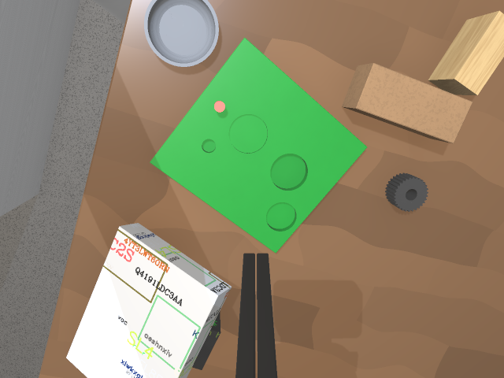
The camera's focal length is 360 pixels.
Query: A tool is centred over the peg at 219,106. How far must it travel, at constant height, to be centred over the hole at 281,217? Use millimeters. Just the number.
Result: 137
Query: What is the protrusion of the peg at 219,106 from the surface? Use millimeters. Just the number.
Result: 15
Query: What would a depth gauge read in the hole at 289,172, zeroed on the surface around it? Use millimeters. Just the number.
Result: 9
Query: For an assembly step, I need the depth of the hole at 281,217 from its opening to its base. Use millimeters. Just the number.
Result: 8
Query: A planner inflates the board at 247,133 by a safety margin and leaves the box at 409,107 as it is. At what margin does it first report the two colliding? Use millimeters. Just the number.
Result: 15
